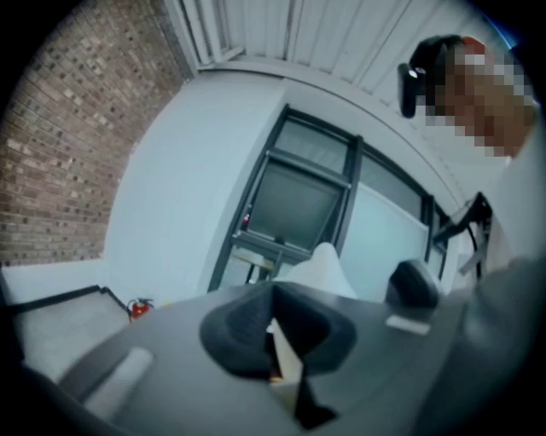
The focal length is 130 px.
Question: Checking: how far is pixel (x=219, y=186) from my camera right now?
Options: 1.22 m | 0.52 m | 0.80 m | 0.34 m
Answer: 0.80 m

Question: Taking pixel (x=202, y=179) as the closer one, how much farther is pixel (x=368, y=226)?
Options: 0.64 m | 0.45 m | 0.32 m | 0.89 m
Answer: 0.45 m

Question: Please report the distance between the lens and pixel (x=275, y=208).
Options: 0.39 m | 1.32 m | 0.72 m | 0.21 m
Answer: 1.32 m

